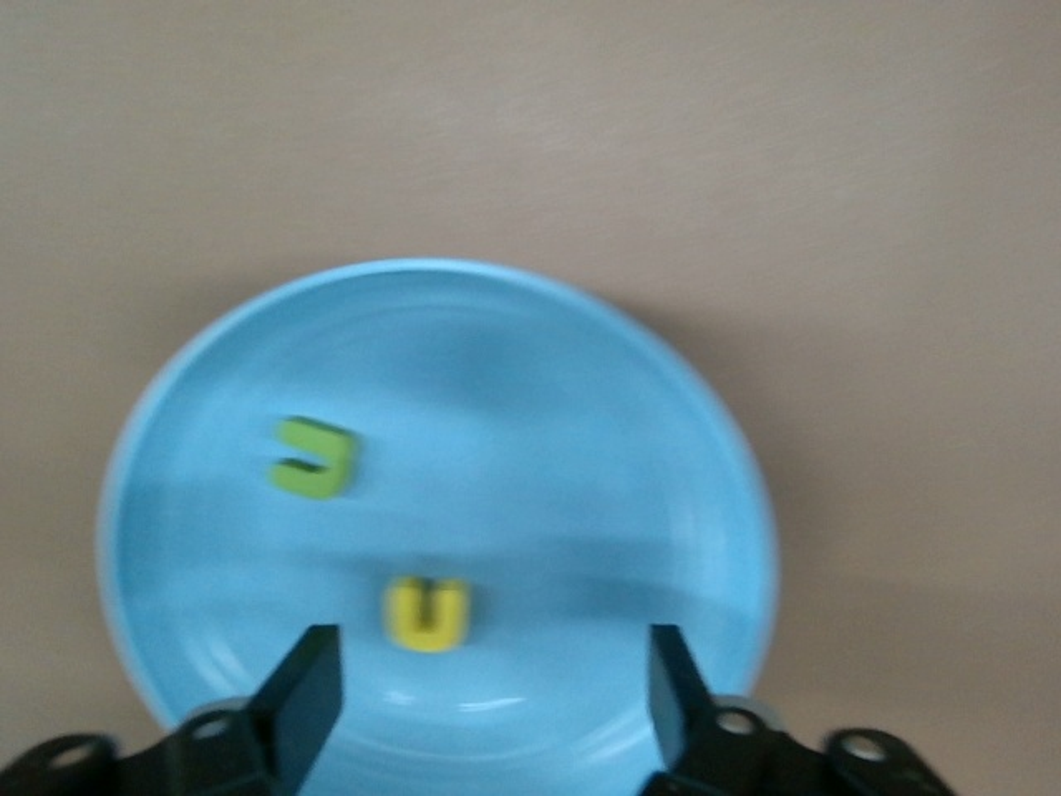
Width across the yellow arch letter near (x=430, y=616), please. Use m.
0.027 m
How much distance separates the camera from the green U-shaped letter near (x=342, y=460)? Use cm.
20.1 cm
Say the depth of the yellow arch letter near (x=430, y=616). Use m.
0.215 m
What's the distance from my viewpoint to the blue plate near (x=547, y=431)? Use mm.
201 mm
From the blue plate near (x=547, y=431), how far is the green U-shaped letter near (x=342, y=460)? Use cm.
6.5 cm
